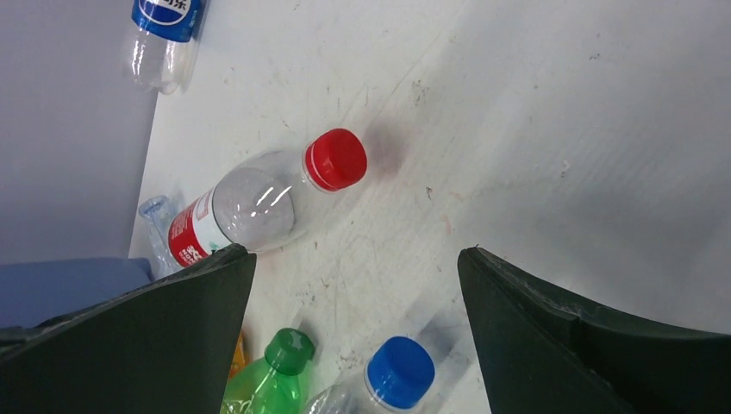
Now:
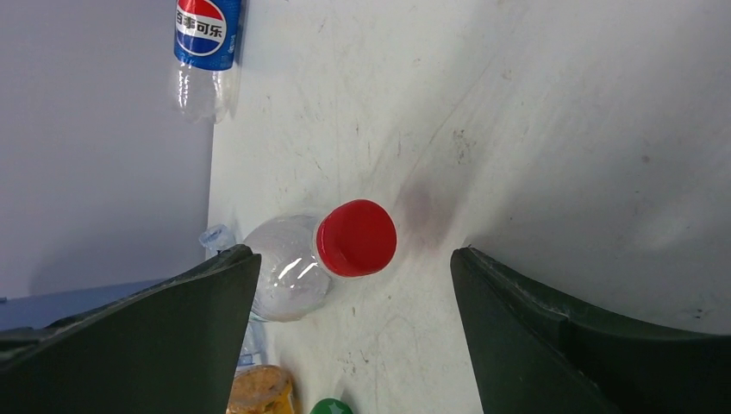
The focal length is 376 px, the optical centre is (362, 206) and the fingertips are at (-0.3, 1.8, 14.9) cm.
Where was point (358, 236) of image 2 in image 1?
[342, 152]
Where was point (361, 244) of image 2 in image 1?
[344, 159]
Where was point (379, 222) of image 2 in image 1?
[356, 145]
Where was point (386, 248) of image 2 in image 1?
[361, 165]
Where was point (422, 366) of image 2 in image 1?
[380, 271]
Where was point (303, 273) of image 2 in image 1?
[276, 200]
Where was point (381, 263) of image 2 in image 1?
[357, 177]
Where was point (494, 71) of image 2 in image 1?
[444, 37]
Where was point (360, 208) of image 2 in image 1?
[342, 134]
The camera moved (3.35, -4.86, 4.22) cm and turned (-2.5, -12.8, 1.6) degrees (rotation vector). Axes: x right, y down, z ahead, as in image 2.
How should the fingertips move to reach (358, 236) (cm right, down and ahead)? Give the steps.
Same point in image 1: (342, 152)
Lens distortion: small
Corrected for the turn = (342, 152) rotated by (2.5, 12.8, -1.6) degrees = (425, 134)
Disparity in y = 134 - 236 = -102 px
Pixels from centre = 134 - 206 = -72 px
Depth = (focal length × move down - pixels from centre × move ahead) / disparity = (376 × (-4.86) - (-72) × 4.22) / (-102) = (-1827.36 - (-303.84)) / (-102) = -1523.52 / (-102) = 14.9 cm
Right of the camera = (x - centre x) × depth / focal length = (358 - 362) × 14.9 / 376 = -0.2 cm
Down from the camera = (y - centre y) × depth / focal length = (236 - 206) × 14.9 / 376 = 1.2 cm
Offset = (right, down, depth) - fingertips = (-0.2, 1.2, 14.9) - (-0.3, 1.8, 14.9) = (0.1, -0.6, 0.0) cm
Is that point where the fingertips would close? maybe
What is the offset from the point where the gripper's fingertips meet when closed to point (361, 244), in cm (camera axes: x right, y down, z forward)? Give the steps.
Same point in image 1: (344, 159)
Lens distortion: small
Corrected for the turn = (344, 159) rotated by (2.5, 12.8, -1.6) degrees = (427, 141)
Disparity in y = 141 - 244 = -103 px
Pixels from centre = 141 - 206 = -65 px
Depth = (focal length × move down - pixels from centre × move ahead) / disparity = (376 × (-4.86) - (-65) × 4.22) / (-103) = (-1827.36 - (-274.3)) / (-103) = -1553.06 / (-103) = 15.1 cm
Right of the camera = (x - centre x) × depth / focal length = (361 - 362) × 15.1 / 376 = 0.0 cm
Down from the camera = (y - centre y) × depth / focal length = (244 - 206) × 15.1 / 376 = 1.5 cm
Offset = (right, down, depth) - fingertips = (0.0, 1.5, 15.1) - (-0.3, 1.8, 14.9) = (0.3, -0.3, 0.2) cm
Is that point where the fingertips would close? yes
